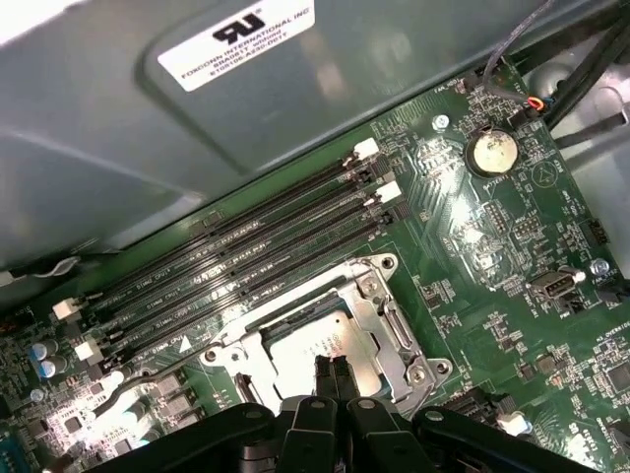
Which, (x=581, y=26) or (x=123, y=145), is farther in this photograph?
(x=581, y=26)

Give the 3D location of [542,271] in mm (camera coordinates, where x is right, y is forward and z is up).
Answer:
(110, 184, -13)

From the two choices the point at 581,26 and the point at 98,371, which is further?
the point at 581,26

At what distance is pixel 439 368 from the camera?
7.34 inches

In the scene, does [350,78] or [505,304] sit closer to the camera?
[350,78]

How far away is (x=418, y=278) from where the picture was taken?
7.28 inches

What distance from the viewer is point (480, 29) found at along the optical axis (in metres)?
0.144

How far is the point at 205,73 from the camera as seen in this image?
0.258 ft

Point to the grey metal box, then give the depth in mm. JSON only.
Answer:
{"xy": [148, 129], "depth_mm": 89}

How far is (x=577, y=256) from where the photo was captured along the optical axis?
0.605ft

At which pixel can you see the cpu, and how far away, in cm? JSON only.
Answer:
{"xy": [294, 350], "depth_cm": 17.8}

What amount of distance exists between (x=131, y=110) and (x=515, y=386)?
196 millimetres

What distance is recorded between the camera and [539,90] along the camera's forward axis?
198mm

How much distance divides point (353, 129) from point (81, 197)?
11.9 cm

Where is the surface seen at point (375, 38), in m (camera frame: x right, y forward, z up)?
(0.017, 0.105, 0.055)

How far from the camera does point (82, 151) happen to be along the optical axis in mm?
85

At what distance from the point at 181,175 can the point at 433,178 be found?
114 millimetres

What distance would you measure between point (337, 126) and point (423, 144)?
0.140 feet

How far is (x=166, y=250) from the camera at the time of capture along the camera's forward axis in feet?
0.608
